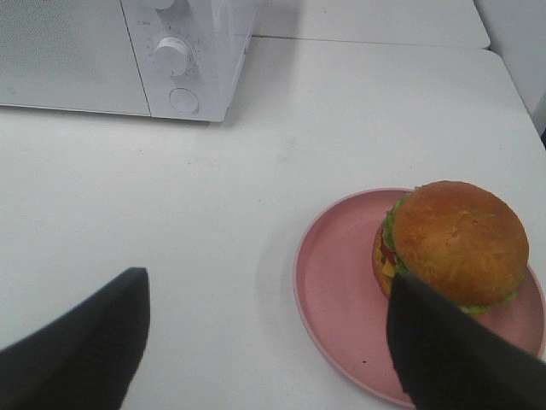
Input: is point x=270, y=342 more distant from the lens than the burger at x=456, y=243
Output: Yes
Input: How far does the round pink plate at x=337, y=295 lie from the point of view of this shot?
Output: 38.9 cm
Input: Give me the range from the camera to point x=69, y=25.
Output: 45.2 cm
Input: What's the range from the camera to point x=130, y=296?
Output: 9.7 cm
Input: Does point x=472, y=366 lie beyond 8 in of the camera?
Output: No
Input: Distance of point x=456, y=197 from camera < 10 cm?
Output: No
